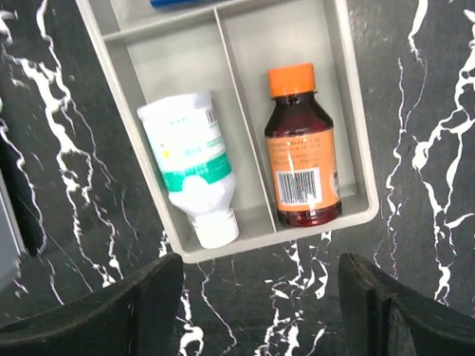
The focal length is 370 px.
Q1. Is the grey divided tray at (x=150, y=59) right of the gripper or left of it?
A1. Left!

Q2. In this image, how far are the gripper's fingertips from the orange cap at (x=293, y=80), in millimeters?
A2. About 119 millimeters straight-line.

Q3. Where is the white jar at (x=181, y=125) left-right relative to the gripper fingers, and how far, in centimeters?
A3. 4.8 centimeters left.

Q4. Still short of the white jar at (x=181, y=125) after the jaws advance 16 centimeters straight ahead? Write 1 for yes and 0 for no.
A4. 0

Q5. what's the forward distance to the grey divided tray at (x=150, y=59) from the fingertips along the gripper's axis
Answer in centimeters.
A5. Approx. 15.4 centimeters.

